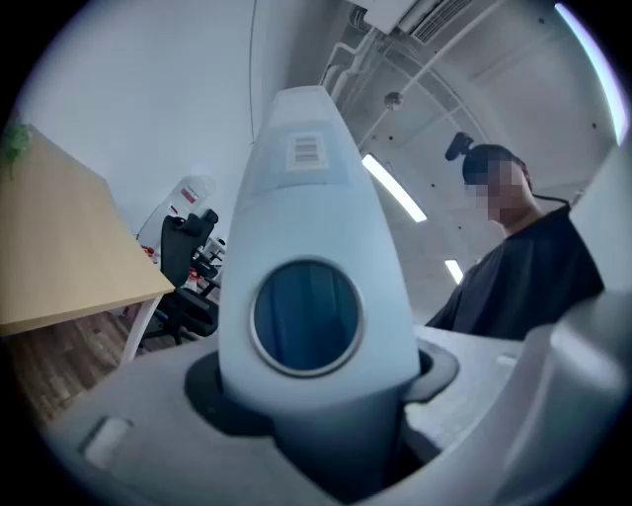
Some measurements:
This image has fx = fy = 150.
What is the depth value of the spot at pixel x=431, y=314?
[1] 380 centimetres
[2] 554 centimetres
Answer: [1] 380 centimetres
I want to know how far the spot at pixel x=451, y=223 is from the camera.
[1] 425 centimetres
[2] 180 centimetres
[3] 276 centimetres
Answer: [3] 276 centimetres
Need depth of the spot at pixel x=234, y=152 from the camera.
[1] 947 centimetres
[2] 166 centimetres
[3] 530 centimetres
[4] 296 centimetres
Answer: [2] 166 centimetres
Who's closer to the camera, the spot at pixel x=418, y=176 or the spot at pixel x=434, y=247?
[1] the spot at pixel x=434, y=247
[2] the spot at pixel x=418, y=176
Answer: [2] the spot at pixel x=418, y=176
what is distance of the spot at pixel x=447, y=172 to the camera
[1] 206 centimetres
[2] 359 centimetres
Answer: [1] 206 centimetres
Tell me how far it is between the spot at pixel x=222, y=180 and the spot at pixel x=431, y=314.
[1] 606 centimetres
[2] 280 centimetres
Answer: [1] 606 centimetres
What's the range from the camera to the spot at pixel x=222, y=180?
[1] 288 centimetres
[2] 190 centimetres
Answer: [2] 190 centimetres
